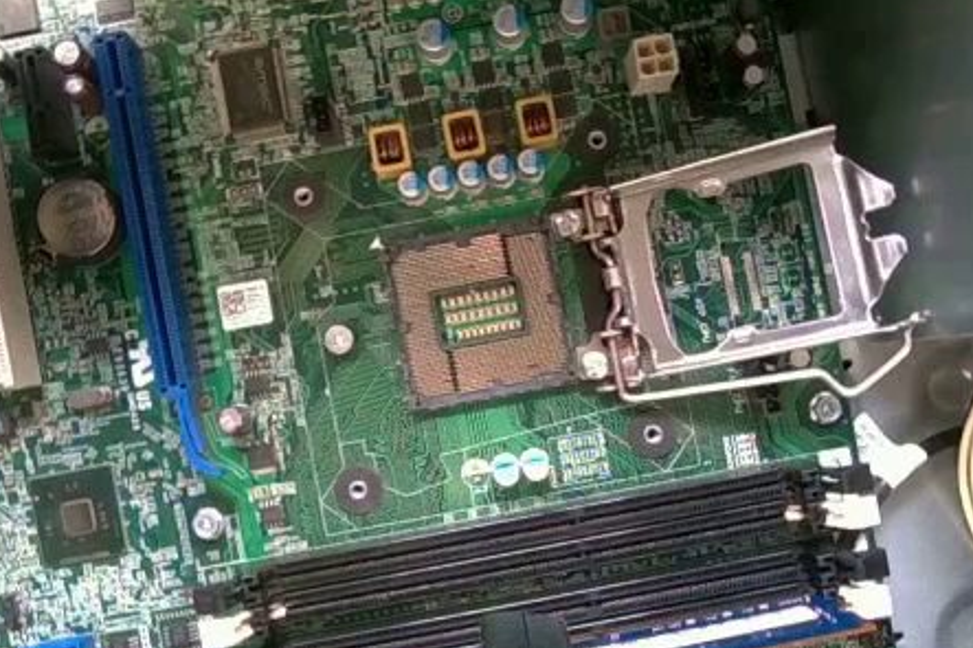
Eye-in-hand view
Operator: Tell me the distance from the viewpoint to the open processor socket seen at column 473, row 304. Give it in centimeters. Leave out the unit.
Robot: 21.7
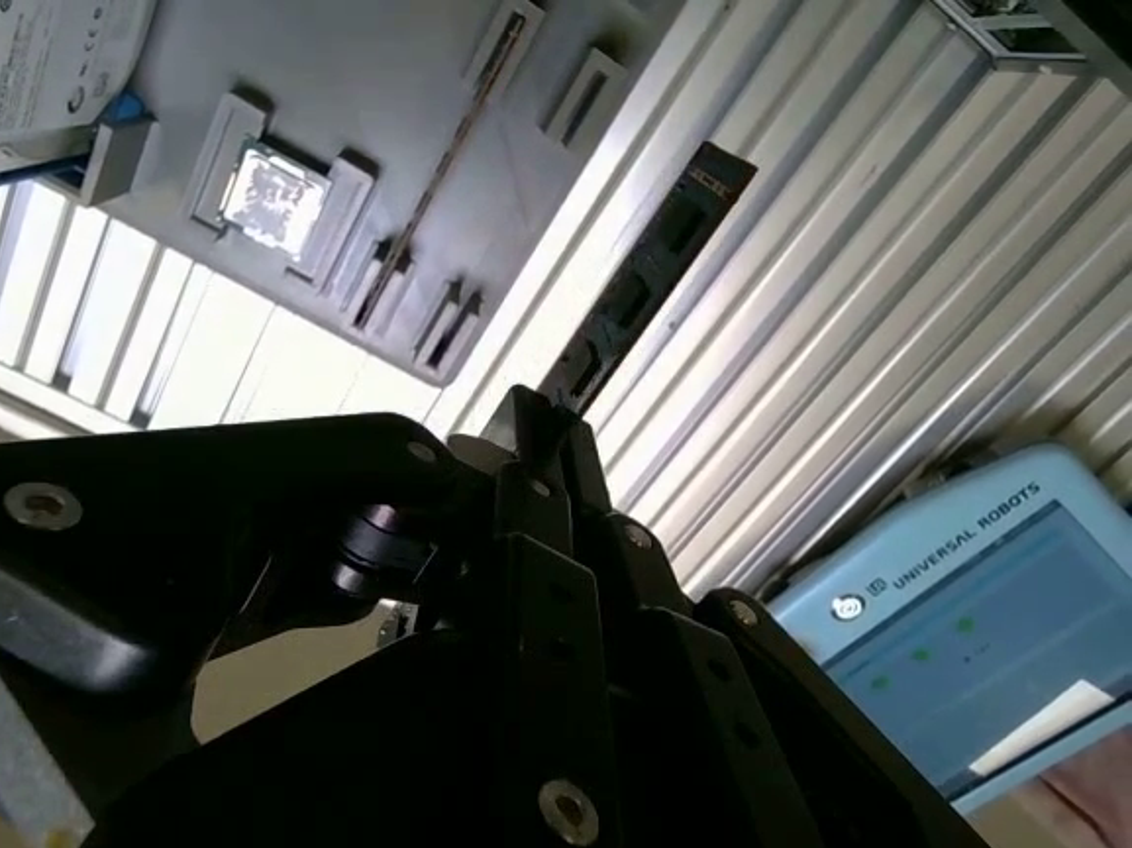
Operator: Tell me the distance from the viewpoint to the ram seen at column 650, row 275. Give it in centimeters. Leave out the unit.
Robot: 14.0
